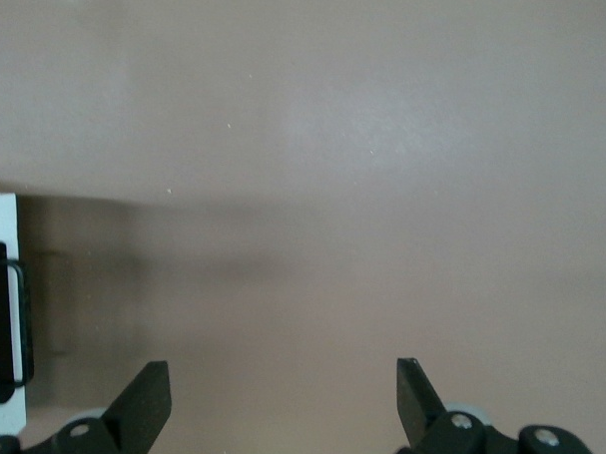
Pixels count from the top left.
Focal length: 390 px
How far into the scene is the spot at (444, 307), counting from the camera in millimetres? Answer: 606
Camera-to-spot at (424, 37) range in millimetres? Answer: 543
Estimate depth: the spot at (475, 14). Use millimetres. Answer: 535
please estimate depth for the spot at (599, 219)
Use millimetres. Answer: 576
